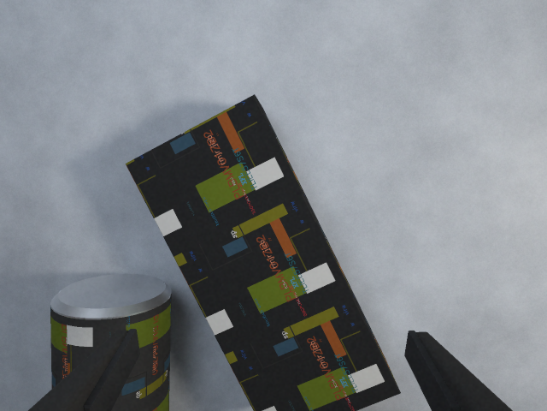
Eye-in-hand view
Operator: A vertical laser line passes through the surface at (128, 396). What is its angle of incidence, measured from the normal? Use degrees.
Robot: 41
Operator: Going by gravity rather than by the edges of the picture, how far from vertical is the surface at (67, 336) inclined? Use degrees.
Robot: 76
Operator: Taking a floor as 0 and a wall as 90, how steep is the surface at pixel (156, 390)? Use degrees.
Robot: 73
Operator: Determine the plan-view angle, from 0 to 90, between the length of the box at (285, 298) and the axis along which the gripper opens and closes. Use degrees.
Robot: 63
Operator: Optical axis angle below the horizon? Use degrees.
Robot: 83
